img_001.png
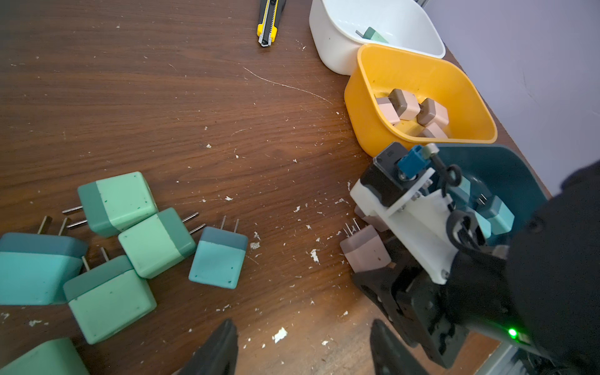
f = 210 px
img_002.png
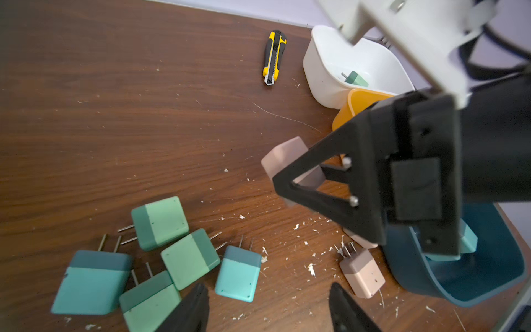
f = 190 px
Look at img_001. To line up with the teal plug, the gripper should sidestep left.
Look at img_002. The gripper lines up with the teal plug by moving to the left.
